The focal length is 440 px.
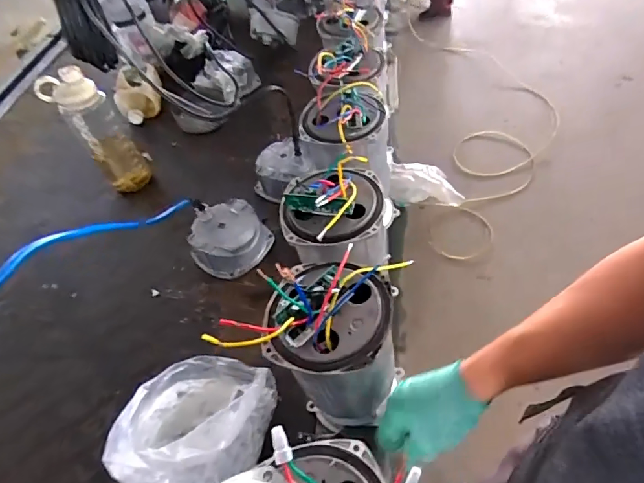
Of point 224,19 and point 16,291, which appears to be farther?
point 224,19

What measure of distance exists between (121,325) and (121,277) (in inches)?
4.26

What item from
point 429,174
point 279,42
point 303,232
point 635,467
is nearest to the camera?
point 635,467

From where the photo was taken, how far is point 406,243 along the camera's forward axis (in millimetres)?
1876

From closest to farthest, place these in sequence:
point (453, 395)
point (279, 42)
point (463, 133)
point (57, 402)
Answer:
point (453, 395) → point (57, 402) → point (279, 42) → point (463, 133)

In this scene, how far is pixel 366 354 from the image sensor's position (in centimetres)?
43.7

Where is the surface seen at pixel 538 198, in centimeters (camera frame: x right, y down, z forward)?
(103.1, -20.5, 198.8)

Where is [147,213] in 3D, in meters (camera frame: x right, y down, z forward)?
(-0.388, -0.064, 1.073)

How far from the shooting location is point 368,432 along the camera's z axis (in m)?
0.599

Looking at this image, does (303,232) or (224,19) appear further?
(224,19)

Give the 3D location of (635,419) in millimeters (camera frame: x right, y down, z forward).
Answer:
(186, 106, 240)

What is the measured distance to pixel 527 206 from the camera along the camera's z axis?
1985 millimetres

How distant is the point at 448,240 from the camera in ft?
6.341

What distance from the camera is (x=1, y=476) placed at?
2.261 feet

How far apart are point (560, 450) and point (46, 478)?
649mm

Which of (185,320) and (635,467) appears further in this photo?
(185,320)

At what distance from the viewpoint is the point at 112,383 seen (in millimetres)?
734

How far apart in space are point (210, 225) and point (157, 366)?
248mm

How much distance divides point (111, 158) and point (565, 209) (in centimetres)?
192.9

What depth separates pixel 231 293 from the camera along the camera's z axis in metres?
0.799

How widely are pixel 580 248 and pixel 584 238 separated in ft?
0.172

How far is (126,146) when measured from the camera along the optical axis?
1008mm

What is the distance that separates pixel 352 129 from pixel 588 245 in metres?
1.942
